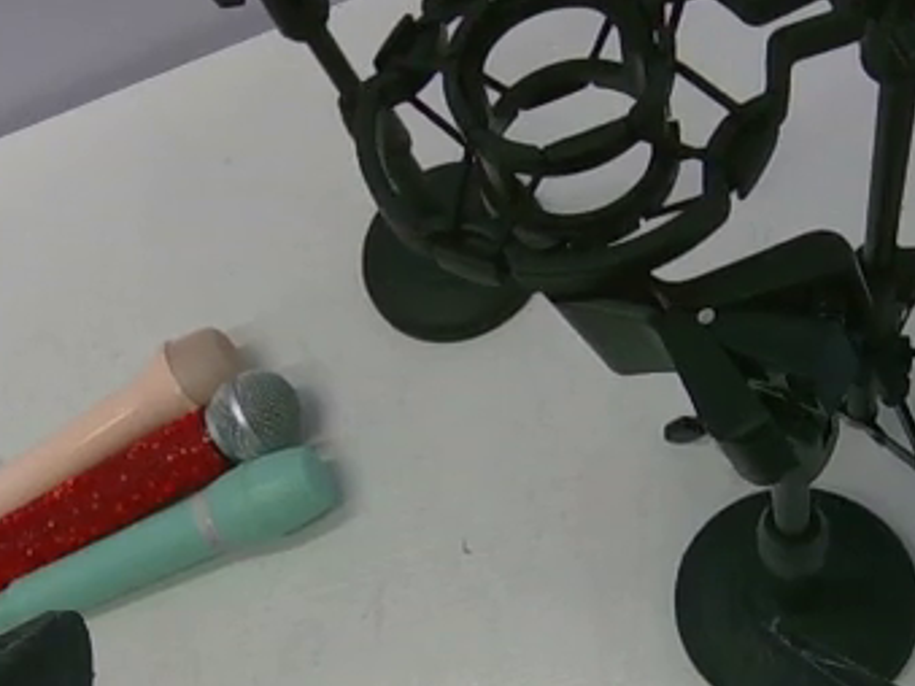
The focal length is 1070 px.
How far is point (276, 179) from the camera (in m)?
0.67
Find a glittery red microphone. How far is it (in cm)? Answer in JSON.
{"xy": [252, 419], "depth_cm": 57.4}
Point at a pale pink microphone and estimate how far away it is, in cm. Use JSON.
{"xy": [198, 360], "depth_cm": 59.9}
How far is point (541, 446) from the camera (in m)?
0.57
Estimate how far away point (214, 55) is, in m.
0.72
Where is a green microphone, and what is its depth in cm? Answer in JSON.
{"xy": [257, 503], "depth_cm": 56.3}
